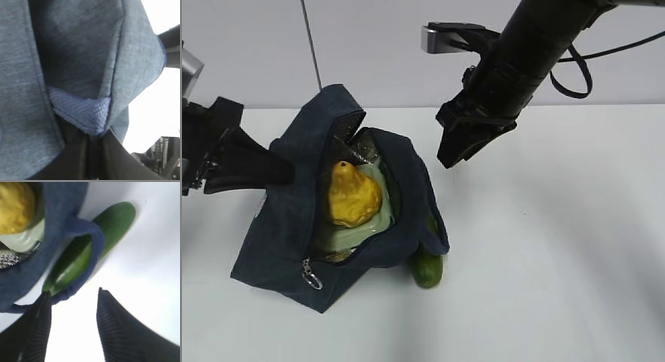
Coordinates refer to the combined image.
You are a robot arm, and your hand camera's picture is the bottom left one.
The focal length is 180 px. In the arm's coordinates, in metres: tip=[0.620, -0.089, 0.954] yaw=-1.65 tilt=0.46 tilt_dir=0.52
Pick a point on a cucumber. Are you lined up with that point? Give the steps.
Cucumber: at (108, 227)
Where the gripper would land: (101, 276)
Offset right in the picture: about 0.015 m
Offset up in the picture: about 0.068 m
Picture right, in the arm's axes = (cos(yaw), sin(yaw)) = (cos(-1.65), sin(-1.65)) = (-0.079, -0.997)
Picture up, in the arm's axes = (-sin(yaw), cos(yaw)) = (0.997, -0.079)
Move = offset right * picture right + offset up * picture up = 0.015 * (-0.079, -0.997) + 0.068 * (0.997, -0.079) = (0.067, -0.020) m
Goal = tip + move = (0.620, -0.089) + (0.067, -0.020) = (0.687, -0.109) m
Distance to move = sqrt(0.067^2 + (-0.020)^2) = 0.070 m
Lined up (within 0.02 m)? 0.070 >= 0.02, so no
